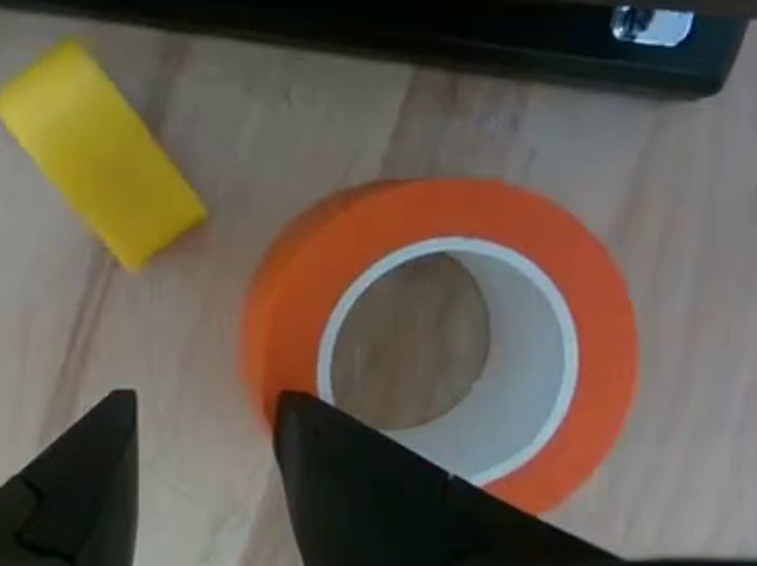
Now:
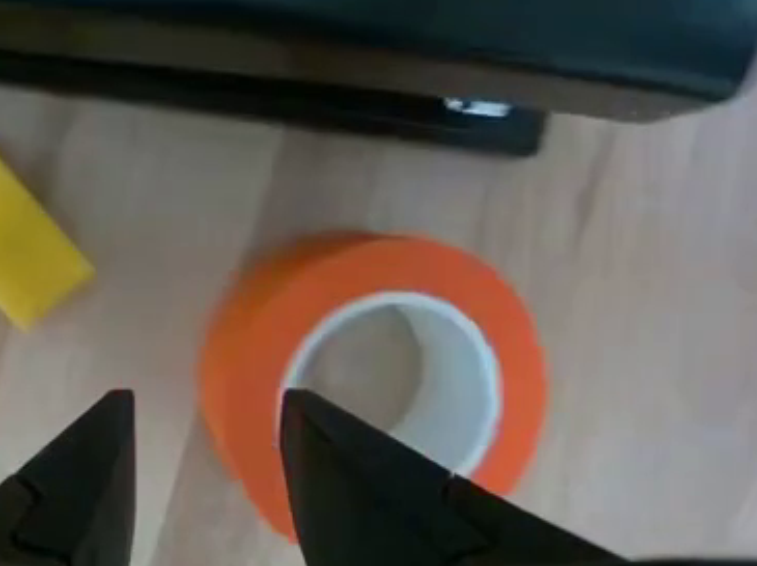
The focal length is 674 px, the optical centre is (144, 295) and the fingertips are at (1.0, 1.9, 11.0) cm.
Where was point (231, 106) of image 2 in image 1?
[359, 37]
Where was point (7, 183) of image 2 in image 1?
[121, 112]
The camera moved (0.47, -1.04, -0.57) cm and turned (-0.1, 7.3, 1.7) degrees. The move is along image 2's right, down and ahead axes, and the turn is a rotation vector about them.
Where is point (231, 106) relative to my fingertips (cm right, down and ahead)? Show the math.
Match in image 1: (359, 37)
Lens distortion: small
Corrected for the turn = (359, 37) rotated by (0.1, -7.3, -1.7) degrees = (260, 39)
Disparity in y = 39 - 106 = -67 px
Pixels from centre = 39 - 295 = -256 px
Depth = (focal length * move down - pixels from centre * move ahead) / disparity = (674 * (-1.04) - (-256) * (-0.57)) / (-67) = (-700.96 - 145.92) / (-67) = -846.88 / (-67) = 12.6 cm
Right of the camera = (x - centre x) * depth / focal length = (231 - 144) * 12.6 / 674 = 1.6 cm
Down from the camera = (y - centre y) * depth / focal length = (106 - 295) * 12.6 / 674 = -3.5 cm
From the fingertips = (right, down, depth) - fingertips = (1.6, -3.5, 12.6) - (1.0, 1.9, 11.0) = (0.6, -5.4, 1.6) cm
Between the fingers? no
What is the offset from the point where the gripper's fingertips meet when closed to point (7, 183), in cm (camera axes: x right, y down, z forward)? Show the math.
Match in image 1: (121, 112)
Lens distortion: small
Corrected for the turn = (121, 112) rotated by (0.1, -7.3, -1.7) degrees = (29, 110)
Disparity in y = 110 - 183 = -73 px
Pixels from centre = 110 - 295 = -185 px
Depth = (focal length * move down - pixels from centre * move ahead) / disparity = (674 * (-1.04) - (-185) * (-0.57)) / (-73) = (-700.96 - 105.45) / (-73) = -806.41 / (-73) = 11.0 cm
Right of the camera = (x - centre x) * depth / focal length = (7 - 144) * 11.0 / 674 = -2.2 cm
Down from the camera = (y - centre y) * depth / focal length = (183 - 295) * 11.0 / 674 = -1.8 cm
From the fingertips = (right, down, depth) - fingertips = (-2.2, -1.8, 11.0) - (1.0, 1.9, 11.0) = (-3.2, -3.7, 0.0) cm
Between the fingers? no
